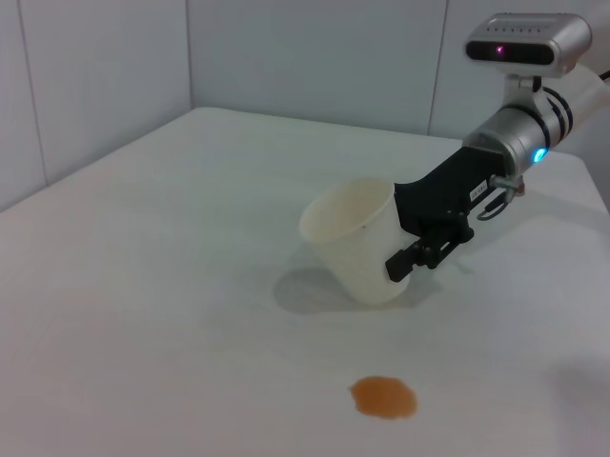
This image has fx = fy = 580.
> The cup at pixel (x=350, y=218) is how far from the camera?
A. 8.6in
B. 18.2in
B. 18.2in
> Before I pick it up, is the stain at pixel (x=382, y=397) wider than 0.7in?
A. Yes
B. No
A. Yes
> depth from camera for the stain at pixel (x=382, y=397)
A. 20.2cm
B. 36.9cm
B. 36.9cm
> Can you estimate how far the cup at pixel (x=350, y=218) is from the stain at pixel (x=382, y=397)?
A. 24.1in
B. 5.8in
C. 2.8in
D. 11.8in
B. 5.8in
